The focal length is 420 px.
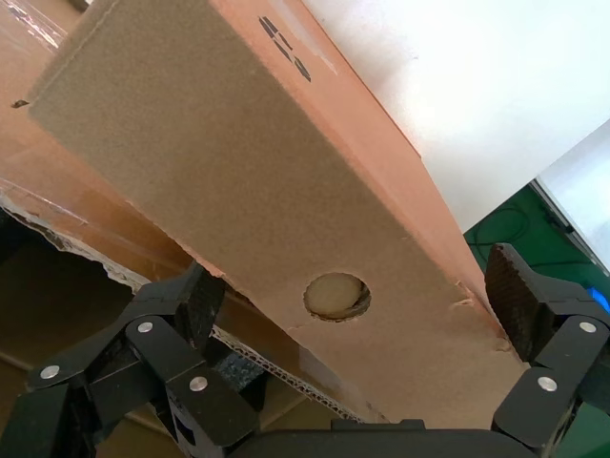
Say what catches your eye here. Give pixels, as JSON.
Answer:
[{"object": "small cardboard box", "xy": [232, 143]}]

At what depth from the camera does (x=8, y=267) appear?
0.42m

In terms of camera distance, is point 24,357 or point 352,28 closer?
point 352,28

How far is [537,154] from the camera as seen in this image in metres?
0.36

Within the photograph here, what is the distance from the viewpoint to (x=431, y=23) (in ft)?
0.95

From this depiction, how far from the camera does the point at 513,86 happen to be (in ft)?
1.05

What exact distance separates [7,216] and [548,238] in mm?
1294

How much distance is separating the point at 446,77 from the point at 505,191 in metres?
0.13

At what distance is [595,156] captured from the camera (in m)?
0.75

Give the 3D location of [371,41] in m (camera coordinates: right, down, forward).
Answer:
(0.047, -0.133, 0.294)

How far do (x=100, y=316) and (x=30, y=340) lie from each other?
0.07m

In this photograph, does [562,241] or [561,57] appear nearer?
[561,57]

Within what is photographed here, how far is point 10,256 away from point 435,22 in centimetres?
42.7

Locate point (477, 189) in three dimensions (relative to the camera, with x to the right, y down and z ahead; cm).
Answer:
(15.8, -3.6, 37.3)

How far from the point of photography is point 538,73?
317mm

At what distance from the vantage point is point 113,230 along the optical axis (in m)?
0.18

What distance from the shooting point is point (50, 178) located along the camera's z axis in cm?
17.4

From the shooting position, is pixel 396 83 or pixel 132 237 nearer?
pixel 132 237
